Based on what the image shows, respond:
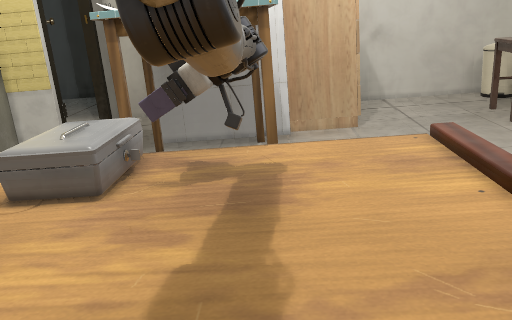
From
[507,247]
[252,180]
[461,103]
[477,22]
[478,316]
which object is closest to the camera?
[478,316]

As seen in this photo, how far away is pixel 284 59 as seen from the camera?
8.587ft

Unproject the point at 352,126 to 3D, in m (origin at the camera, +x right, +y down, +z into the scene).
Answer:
(0.600, -0.208, 2.786)

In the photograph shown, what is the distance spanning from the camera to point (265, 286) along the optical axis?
0.42 m

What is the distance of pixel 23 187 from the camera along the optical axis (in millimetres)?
708

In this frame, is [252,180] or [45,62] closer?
[252,180]

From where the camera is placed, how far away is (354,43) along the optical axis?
264.3 cm

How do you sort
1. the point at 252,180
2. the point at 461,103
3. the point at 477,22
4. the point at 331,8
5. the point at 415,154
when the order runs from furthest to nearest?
the point at 477,22 > the point at 461,103 > the point at 331,8 > the point at 415,154 > the point at 252,180

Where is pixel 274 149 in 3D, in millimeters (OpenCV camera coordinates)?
(37, -21, 893)

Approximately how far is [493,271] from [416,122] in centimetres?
250.1

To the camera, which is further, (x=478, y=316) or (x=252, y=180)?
(x=252, y=180)

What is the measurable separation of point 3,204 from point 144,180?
8.68 inches

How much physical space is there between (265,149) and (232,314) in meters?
0.54

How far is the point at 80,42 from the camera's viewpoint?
206.44 inches

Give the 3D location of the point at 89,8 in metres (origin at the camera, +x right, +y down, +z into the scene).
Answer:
(-1.220, -1.110, 3.283)

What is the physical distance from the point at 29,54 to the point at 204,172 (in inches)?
89.16

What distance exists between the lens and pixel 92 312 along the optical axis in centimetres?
40.8

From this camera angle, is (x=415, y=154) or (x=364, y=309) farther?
(x=415, y=154)

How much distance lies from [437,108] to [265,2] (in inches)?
74.74

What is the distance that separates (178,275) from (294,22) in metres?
2.37

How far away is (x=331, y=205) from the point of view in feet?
1.96

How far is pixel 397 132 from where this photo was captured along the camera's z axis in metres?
2.58

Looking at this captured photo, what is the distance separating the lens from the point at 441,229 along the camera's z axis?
506 millimetres
